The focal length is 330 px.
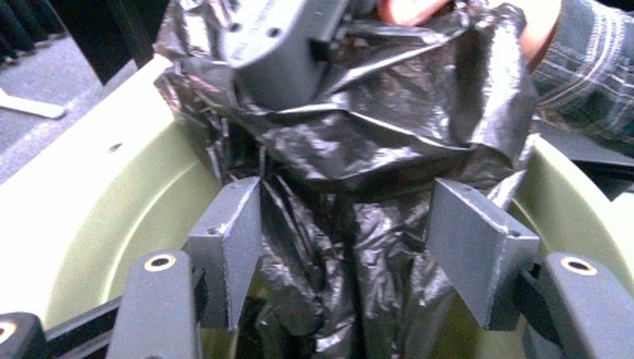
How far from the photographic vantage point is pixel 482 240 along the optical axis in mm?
73

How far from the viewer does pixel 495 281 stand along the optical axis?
0.07m

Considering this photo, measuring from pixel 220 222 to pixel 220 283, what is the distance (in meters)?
0.01

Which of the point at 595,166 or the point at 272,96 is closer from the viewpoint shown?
the point at 272,96

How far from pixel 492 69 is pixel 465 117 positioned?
25mm

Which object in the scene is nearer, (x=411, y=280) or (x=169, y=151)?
(x=411, y=280)

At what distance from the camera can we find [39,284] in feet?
0.37

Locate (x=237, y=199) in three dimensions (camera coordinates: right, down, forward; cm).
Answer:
(-2.1, 0.5, 8.4)

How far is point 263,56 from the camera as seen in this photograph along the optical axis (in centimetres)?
10.7

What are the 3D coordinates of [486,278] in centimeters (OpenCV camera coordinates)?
(3.7, 2.2, 7.1)

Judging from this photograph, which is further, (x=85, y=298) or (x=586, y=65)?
(x=586, y=65)

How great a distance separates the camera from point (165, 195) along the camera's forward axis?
0.18 metres

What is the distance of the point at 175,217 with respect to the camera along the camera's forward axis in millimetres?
185

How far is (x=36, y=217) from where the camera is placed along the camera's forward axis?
37.2 centimetres

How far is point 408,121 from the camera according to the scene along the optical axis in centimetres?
12.3

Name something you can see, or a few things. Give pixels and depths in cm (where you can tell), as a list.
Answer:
- bin (112, 225): 14.7 cm
- black bag (359, 225)

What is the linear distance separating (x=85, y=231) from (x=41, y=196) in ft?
1.16

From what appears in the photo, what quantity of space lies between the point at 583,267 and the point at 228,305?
0.07m
